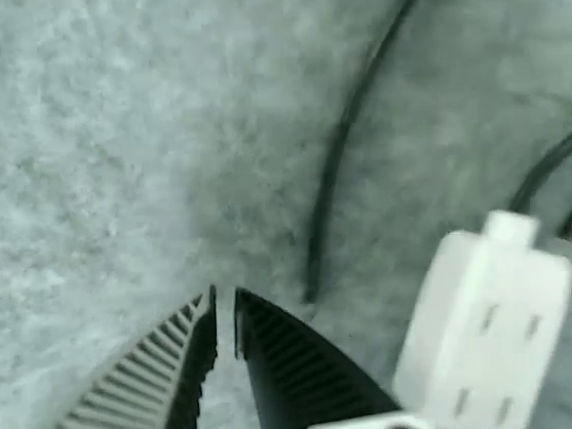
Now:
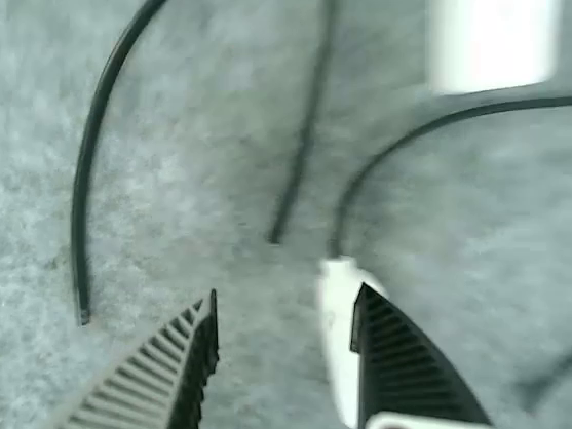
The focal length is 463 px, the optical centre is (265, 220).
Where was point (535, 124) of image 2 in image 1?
out of view
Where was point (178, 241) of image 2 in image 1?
[441, 225]
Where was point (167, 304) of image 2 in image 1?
[412, 302]
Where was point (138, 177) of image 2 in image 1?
[408, 135]
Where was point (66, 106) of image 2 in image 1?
[336, 30]
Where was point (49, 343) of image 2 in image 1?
hidden
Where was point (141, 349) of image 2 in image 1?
on the gripper
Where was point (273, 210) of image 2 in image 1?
out of view
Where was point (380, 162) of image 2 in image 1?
out of view
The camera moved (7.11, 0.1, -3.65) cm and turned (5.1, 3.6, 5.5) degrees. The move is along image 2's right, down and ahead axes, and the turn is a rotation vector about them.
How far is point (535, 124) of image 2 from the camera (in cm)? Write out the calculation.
In image 1: out of view, so can't triangulate
Estimated depth ~ 17.3 cm
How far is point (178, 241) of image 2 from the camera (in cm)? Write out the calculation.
In image 1: (441, 225)
Lens distortion: small
With the camera's turn undone = (441, 225) rotated by (-5.1, -3.6, -5.5) degrees = (411, 251)
Disparity in x = 411 - 178 = 233 px
Pixels from centre = 411 - 265 = 146 px
Depth = (focal length * move right - pixels from centre * move ahead) / disparity = (463 * 7.11 - 146 * (-3.65)) / 233 = (3291.93 - (-532.9)) / 233 = 3824.83 / 233 = 16.4 cm
